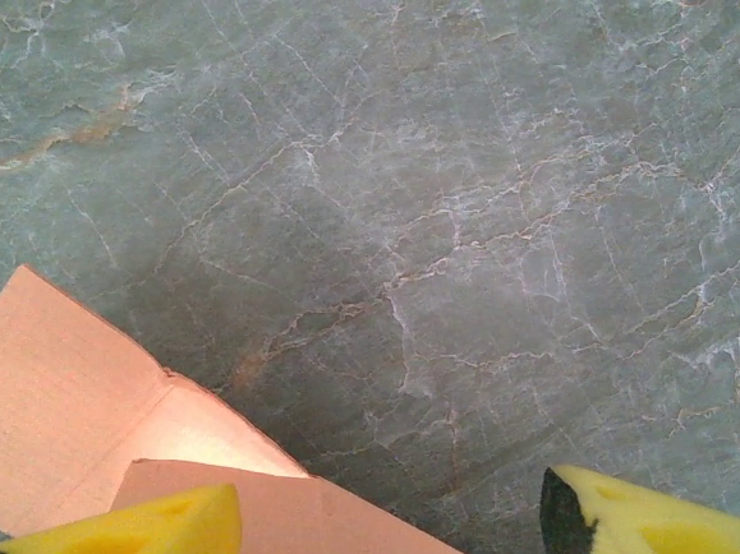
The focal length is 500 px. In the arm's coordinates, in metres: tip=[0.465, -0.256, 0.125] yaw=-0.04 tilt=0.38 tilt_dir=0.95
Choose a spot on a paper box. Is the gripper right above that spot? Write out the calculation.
Paper box: pixel (77, 405)
Where the gripper would land: (332, 361)
Error right in the image ≈ -0.064 m
Error up in the image ≈ 0.010 m (measured parallel to the ground, though from here the point appears below the landing spot)
Image right, in the arm's axes = (cos(yaw), sin(yaw)) = (cos(-0.04), sin(-0.04)) = (0.999, -0.040)
Image up, in the arm's axes = (-sin(yaw), cos(yaw)) = (0.040, 0.999)
Move = error right × image right + error up × image up = -0.064 × (0.999, -0.040) + 0.010 × (0.040, 0.999) = (-0.064, 0.013) m
Goal = tip + move = (0.465, -0.256) + (-0.064, 0.013) = (0.401, -0.243) m
Distance to move = √((-0.064)² + 0.013²) = 0.065 m
Lined up (within 0.02 m)? 0.065 ≥ 0.02, so no
